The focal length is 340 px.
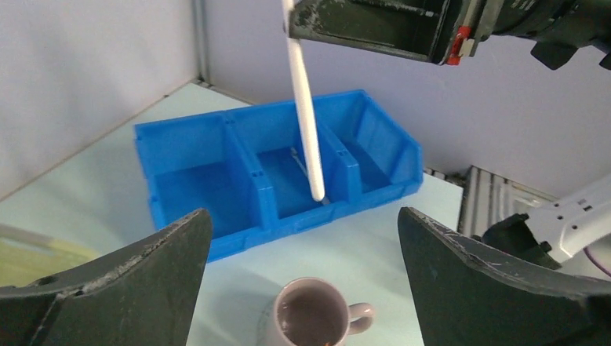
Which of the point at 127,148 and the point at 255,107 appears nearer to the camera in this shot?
the point at 255,107

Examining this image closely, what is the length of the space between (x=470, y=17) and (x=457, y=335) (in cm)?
16.0

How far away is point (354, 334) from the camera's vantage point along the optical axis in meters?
0.447

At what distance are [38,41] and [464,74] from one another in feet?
2.456

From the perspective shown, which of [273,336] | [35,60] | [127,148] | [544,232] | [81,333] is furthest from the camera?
[127,148]

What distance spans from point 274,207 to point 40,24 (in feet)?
1.515

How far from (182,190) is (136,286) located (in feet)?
1.825

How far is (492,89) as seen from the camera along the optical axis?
25.88 inches

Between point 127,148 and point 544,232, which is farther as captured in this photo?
point 127,148

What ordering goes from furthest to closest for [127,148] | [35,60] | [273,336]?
[127,148], [35,60], [273,336]

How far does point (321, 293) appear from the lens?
0.432 meters

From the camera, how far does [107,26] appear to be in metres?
0.622

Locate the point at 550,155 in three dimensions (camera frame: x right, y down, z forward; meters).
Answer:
(0.505, -0.036, 0.685)

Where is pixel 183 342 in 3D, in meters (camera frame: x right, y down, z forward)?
(-0.043, 0.059, 0.118)

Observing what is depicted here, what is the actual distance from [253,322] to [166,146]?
1.098 ft

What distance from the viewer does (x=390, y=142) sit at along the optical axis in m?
0.678

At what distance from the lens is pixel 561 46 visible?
0.226 meters

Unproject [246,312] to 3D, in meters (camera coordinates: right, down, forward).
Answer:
(-0.082, 0.195, 0.471)

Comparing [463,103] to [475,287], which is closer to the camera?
[475,287]

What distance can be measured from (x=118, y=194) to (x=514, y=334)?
643mm

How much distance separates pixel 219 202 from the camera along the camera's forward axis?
1.974ft

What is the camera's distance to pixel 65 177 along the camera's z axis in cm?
60.4

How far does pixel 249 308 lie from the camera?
1.563 ft
